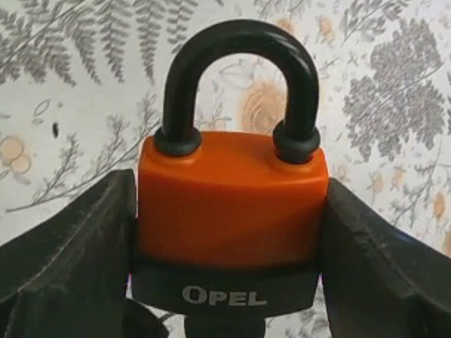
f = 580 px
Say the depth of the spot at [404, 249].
96 mm
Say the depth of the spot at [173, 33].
293 mm
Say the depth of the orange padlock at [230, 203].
124 mm
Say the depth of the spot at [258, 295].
132 mm
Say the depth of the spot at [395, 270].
87 mm
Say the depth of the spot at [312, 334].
366 mm
